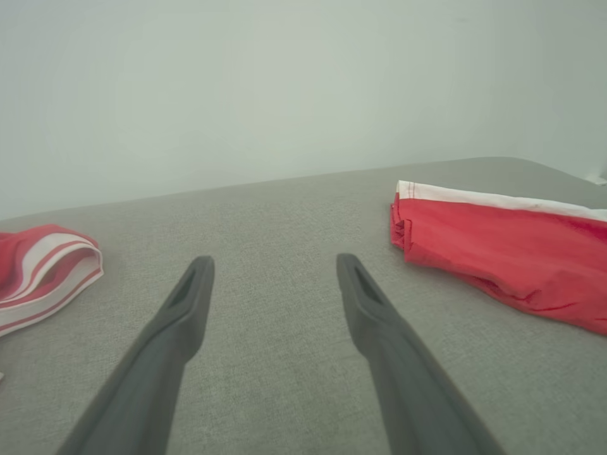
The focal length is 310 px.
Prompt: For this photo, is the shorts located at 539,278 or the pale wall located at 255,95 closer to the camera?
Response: The shorts

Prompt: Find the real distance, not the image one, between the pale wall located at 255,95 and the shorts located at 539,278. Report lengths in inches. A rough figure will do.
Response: 19 inches

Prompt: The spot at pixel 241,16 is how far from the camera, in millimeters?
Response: 495 millimeters

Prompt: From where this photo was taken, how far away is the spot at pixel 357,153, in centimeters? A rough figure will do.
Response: 70 centimeters

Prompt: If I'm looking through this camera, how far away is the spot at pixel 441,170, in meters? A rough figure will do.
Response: 0.55 meters

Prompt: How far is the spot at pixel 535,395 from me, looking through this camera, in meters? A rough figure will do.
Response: 0.21 meters

